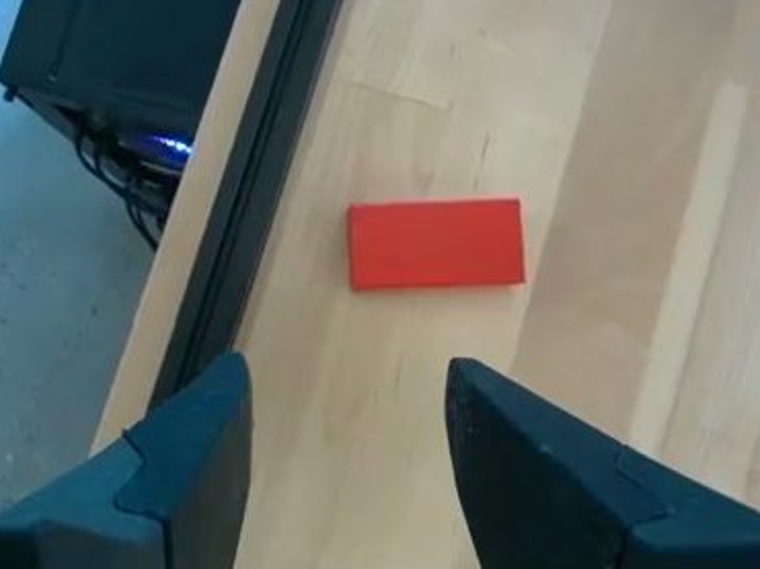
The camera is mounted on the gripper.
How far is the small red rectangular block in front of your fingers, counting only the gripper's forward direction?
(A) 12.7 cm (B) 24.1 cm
(A)

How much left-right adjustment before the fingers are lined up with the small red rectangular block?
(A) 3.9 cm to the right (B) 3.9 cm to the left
(A)

